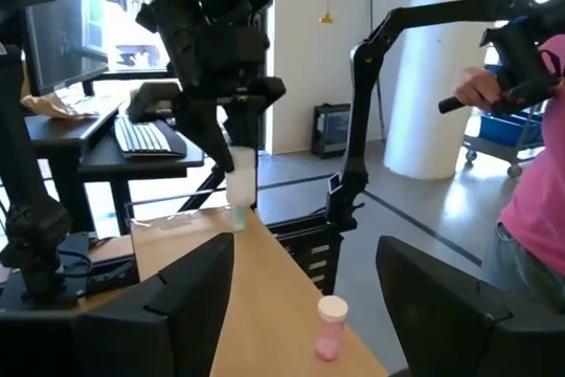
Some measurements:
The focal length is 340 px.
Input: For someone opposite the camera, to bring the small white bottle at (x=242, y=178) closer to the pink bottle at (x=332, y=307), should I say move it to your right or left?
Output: left
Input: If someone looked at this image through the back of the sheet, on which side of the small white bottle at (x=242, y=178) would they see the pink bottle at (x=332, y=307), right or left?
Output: left
